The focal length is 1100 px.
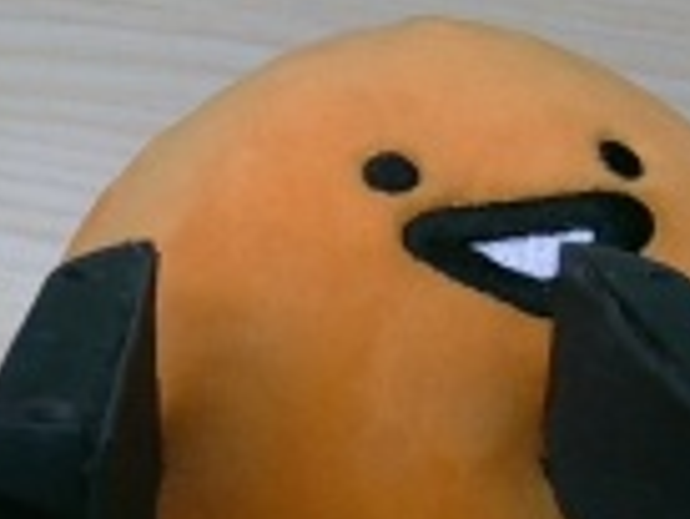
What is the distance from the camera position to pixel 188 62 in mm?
293

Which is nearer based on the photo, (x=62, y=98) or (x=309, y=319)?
(x=309, y=319)

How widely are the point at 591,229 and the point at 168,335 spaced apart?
0.135 feet

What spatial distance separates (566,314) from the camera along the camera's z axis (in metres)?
0.092

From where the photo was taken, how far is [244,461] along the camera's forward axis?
0.095 m

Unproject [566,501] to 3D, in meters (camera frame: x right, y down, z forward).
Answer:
(0.018, 0.020, 0.092)

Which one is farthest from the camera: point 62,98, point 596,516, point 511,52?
point 62,98

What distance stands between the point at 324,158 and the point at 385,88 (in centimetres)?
1.5

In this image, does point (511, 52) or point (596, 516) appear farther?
point (511, 52)

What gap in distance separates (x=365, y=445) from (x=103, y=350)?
1.00 inches

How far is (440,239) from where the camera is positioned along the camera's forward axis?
0.102 metres

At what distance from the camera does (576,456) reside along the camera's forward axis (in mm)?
90

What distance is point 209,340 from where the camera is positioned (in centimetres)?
10.1

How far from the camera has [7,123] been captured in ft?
0.935

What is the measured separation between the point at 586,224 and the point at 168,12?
22.3cm

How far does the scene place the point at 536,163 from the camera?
4.34 inches

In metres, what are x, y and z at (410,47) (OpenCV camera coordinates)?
(0.008, -0.026, 0.134)

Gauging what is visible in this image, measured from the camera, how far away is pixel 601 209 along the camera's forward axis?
0.107 meters

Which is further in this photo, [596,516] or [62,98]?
[62,98]

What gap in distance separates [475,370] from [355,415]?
0.037 ft

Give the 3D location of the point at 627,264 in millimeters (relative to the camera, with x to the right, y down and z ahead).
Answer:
(23, 0, 94)

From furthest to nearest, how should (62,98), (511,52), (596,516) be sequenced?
(62,98) > (511,52) > (596,516)

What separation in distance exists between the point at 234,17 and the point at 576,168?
20.8cm
